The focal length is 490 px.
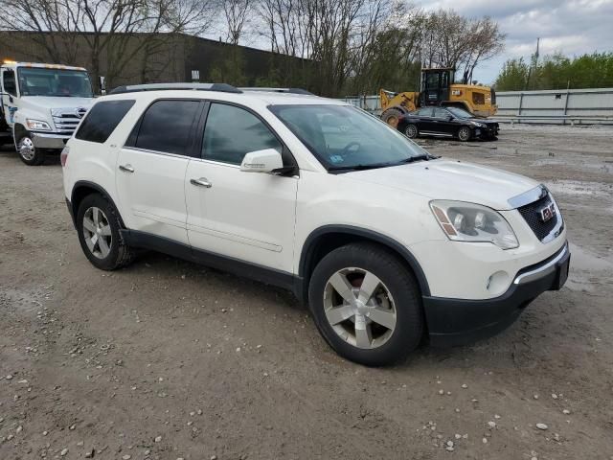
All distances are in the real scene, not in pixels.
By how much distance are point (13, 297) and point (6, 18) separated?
2794 cm

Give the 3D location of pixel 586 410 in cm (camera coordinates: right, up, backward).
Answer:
(157, -101, -275)

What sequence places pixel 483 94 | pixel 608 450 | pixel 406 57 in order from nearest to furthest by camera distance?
1. pixel 608 450
2. pixel 483 94
3. pixel 406 57

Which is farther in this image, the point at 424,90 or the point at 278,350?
the point at 424,90

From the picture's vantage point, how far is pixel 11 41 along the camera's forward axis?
2889 cm

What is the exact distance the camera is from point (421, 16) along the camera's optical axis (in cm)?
4372

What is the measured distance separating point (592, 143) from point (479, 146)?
175 inches

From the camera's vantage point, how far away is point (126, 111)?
14.9ft

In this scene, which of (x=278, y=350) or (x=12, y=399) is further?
(x=278, y=350)

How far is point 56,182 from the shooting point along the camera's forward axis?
10.2m

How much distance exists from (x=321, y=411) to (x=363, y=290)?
2.49ft

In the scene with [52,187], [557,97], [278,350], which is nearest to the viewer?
[278,350]

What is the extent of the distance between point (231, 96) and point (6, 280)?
9.57 ft

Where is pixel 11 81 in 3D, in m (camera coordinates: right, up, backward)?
(-7.84, 3.93, -13.02)

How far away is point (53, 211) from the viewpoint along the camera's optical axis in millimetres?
7590

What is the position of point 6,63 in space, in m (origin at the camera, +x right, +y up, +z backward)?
(-8.15, 4.51, -13.31)

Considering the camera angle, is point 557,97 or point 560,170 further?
point 557,97

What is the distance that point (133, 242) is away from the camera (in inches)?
178

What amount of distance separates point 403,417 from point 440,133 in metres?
18.9

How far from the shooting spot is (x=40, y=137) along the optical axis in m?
12.2

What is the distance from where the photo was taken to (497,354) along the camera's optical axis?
3357 millimetres

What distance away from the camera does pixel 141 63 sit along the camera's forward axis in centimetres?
3425

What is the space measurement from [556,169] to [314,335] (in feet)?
34.5
